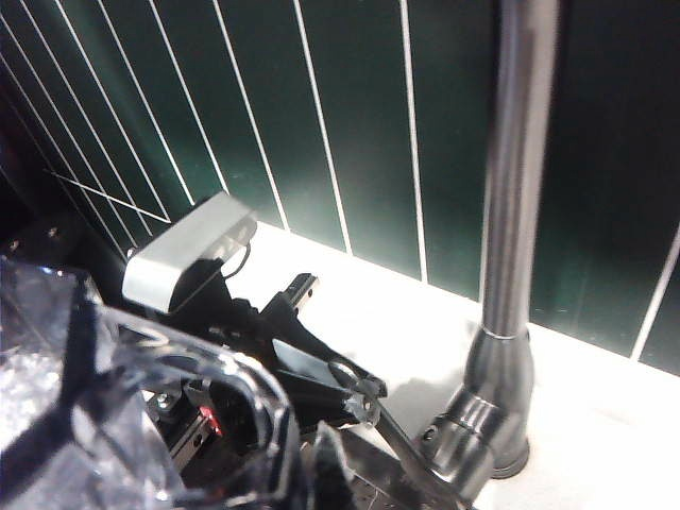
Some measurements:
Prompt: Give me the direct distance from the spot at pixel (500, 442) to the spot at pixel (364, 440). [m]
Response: 0.119 m.

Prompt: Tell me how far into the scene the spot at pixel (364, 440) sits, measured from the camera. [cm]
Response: 36.6 cm.

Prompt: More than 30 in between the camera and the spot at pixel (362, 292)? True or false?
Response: False.

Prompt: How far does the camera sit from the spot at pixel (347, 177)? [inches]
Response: 14.8 in.

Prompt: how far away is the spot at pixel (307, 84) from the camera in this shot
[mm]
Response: 339 mm.

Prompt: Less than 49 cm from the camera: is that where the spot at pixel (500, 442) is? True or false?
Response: True.

